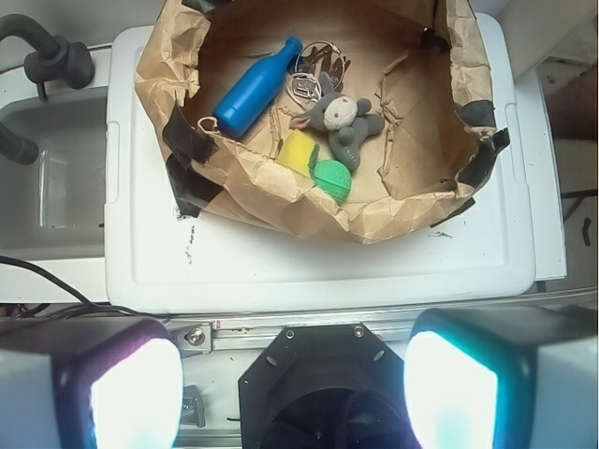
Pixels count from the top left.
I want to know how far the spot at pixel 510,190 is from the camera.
31.6 cm.

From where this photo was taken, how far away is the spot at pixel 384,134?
30.1 cm.

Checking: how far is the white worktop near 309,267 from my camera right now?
30.9 cm.

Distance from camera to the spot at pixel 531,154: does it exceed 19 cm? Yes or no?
Yes.

